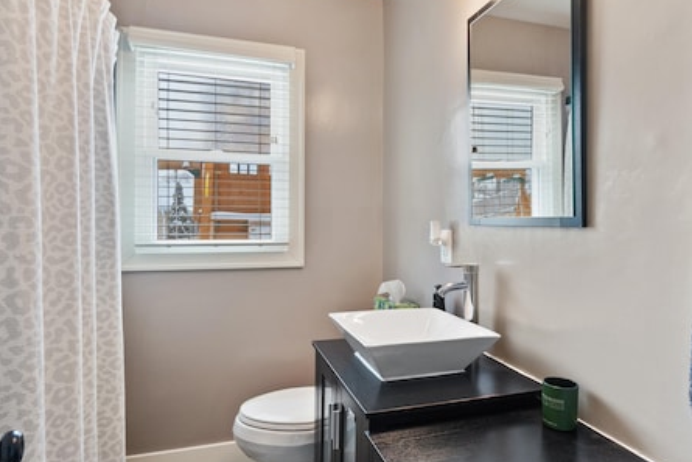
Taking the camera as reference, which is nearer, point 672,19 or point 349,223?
point 672,19

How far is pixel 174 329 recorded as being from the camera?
2211 mm

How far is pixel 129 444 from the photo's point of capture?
220cm

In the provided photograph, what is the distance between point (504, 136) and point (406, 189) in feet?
2.71

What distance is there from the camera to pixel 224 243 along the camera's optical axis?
2.29m

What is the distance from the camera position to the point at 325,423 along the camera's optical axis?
154 centimetres

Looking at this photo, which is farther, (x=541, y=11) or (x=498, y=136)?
(x=498, y=136)

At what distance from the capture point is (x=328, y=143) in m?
2.39

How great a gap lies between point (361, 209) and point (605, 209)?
1565 mm

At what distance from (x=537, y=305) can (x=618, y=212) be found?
0.38m

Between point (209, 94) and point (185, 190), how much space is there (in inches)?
20.5

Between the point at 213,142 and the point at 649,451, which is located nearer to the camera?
the point at 649,451

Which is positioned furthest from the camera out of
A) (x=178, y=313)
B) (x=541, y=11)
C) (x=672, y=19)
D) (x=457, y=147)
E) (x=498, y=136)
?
(x=178, y=313)

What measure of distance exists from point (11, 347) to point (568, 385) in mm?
1395

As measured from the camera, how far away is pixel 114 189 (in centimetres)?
178

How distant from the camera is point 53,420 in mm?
1412

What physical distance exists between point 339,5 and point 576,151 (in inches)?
71.7

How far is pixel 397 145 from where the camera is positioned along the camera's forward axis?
2255 mm

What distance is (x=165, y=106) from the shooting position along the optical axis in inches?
86.6

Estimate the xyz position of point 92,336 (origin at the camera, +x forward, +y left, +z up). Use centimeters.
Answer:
(162, 91, -38)

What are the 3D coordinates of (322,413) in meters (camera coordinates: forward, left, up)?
(1.58, 0.08, -0.65)

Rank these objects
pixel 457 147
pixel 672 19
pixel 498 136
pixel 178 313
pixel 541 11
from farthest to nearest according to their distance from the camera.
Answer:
pixel 178 313
pixel 457 147
pixel 498 136
pixel 541 11
pixel 672 19

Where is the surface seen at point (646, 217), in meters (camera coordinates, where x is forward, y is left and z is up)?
(0.88, -0.65, 0.03)
